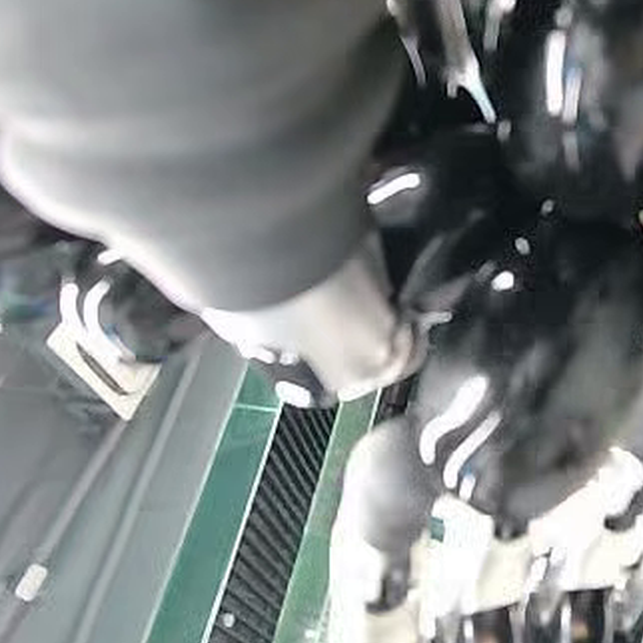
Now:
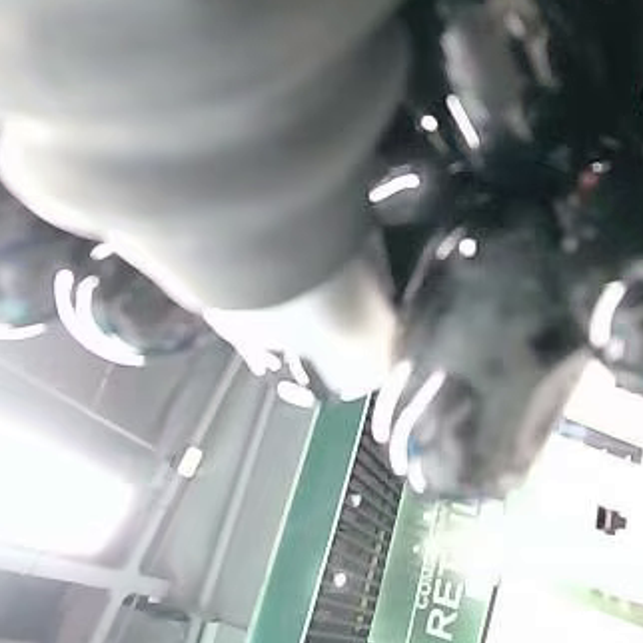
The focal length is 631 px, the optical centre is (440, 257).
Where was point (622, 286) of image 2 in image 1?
moved
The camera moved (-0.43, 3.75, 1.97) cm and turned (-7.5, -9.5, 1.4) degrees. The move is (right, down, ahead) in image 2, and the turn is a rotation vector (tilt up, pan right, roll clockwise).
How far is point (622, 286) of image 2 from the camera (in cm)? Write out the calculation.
Same point in image 1: it moved, so can't triangulate
Estimated depth ≈ 7.7 cm
